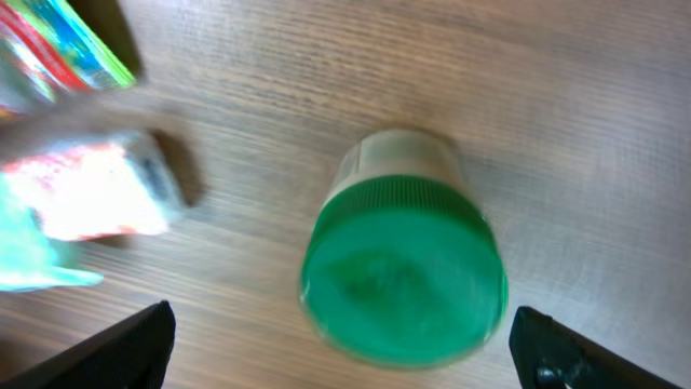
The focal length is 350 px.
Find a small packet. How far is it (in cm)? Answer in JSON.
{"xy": [97, 187], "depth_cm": 17.8}
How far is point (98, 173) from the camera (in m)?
0.17
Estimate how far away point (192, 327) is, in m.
0.26
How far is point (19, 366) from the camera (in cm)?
31.7
